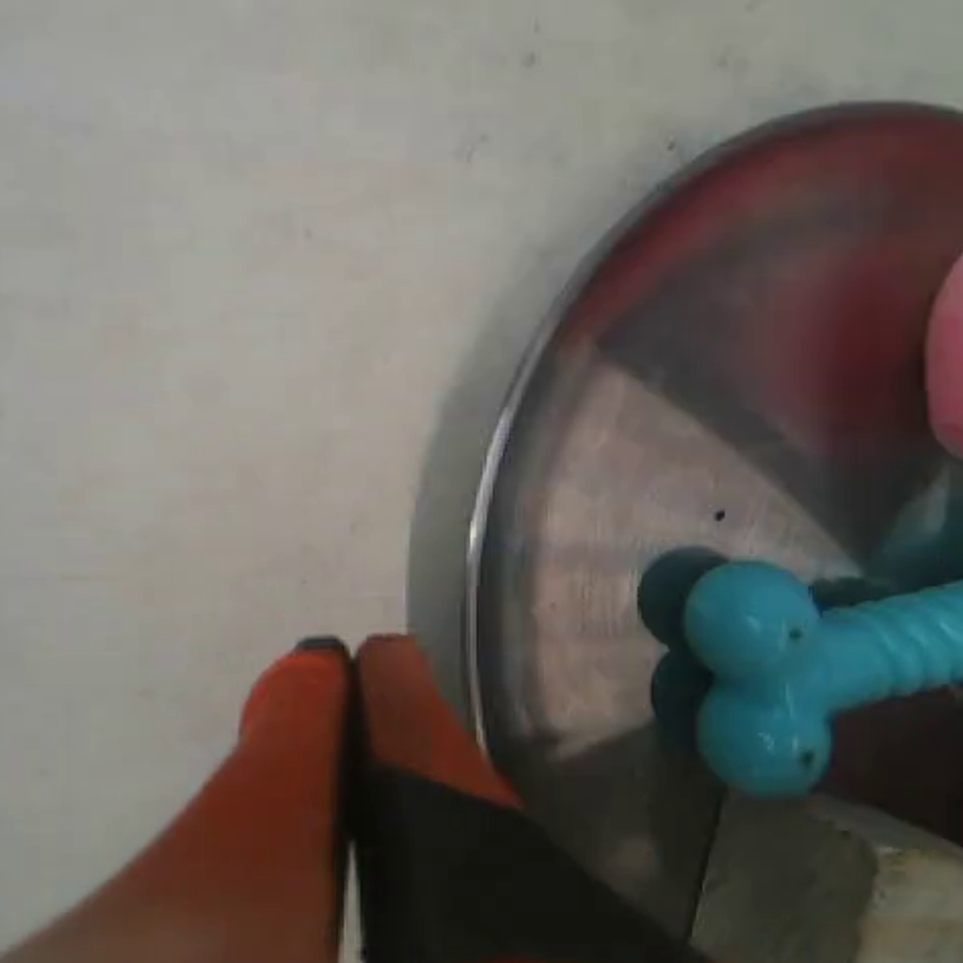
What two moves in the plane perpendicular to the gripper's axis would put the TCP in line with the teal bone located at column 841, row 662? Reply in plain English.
To line the gripper up with the teal bone located at column 841, row 662 in its own frame, it should move 117 mm to the right and 63 mm down.
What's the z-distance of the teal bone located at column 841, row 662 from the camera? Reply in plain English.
The image puts the teal bone located at column 841, row 662 at a depth of 243 mm.
